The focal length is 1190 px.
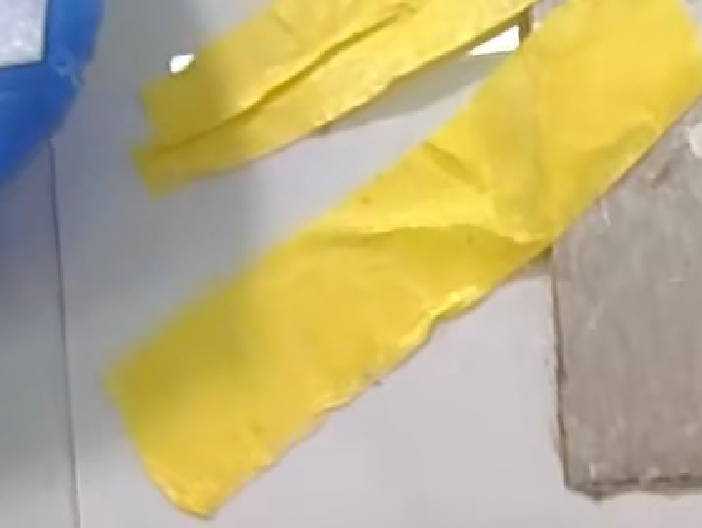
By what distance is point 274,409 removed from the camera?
0.146 m

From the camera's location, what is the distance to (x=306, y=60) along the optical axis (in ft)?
0.488

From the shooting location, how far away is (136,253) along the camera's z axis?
0.479ft

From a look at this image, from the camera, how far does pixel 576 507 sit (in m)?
0.146

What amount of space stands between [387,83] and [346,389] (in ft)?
0.124

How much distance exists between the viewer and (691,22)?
0.475ft

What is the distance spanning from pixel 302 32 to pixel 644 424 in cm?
6.4

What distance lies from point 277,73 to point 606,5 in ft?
0.136

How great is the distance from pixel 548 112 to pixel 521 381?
3.3 centimetres

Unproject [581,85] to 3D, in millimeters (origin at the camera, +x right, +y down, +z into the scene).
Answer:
(28, -22, 144)

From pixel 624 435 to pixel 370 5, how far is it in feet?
0.201

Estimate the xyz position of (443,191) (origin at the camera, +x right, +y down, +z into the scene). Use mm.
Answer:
(11, -9, 147)

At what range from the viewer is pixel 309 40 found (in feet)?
0.488

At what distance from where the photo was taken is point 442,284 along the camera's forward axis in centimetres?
14.7

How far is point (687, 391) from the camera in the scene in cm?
14.4

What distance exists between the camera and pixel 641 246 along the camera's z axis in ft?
0.474

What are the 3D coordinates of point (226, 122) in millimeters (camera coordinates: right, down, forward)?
(-16, -18, 148)
